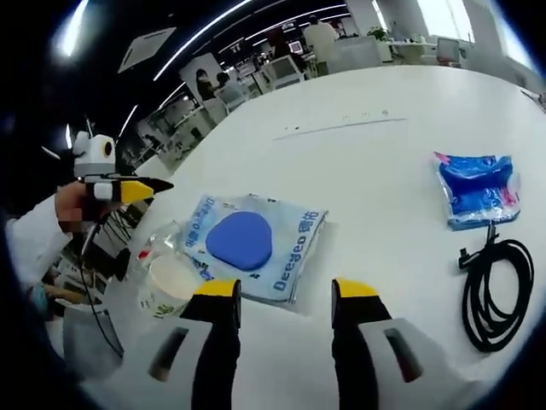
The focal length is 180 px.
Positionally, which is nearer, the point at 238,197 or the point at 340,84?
the point at 238,197

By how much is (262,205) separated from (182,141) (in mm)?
5059

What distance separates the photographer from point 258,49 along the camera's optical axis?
102.42 inches

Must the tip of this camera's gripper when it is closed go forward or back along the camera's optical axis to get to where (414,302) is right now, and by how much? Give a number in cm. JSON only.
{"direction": "back", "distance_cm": 2.9}

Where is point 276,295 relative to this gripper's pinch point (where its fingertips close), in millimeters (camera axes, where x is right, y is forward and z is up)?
(-16, 15, -28)

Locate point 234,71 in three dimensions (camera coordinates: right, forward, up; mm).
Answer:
(-945, 2796, 2528)

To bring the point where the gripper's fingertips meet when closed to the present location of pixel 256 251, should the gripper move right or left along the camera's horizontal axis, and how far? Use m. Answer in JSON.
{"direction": "left", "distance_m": 0.040}

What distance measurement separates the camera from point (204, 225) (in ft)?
0.863

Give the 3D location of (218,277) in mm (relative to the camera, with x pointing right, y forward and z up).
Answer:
(-75, 191, -92)

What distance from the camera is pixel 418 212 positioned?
5.84 inches

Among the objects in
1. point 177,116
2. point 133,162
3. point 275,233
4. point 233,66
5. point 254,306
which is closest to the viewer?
point 254,306

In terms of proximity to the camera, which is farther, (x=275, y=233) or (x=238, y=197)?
(x=238, y=197)

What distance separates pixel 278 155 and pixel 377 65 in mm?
1335

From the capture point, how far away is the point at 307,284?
0.511 ft

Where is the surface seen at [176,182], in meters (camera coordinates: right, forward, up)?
(-0.354, 0.526, 0.059)

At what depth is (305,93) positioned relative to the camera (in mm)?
585

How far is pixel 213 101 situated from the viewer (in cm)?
287.5

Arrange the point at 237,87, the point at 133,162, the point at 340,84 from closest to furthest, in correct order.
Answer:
the point at 340,84 < the point at 237,87 < the point at 133,162

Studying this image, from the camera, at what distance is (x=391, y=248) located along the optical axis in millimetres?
142

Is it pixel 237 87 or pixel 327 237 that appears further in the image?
pixel 237 87

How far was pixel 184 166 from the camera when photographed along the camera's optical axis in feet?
1.934

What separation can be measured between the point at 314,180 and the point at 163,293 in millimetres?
241

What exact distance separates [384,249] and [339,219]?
61 millimetres

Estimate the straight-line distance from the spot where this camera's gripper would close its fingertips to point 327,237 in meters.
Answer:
0.066

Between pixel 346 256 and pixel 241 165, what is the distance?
0.971ft

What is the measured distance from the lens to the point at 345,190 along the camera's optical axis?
212 mm

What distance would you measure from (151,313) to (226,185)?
0.882ft
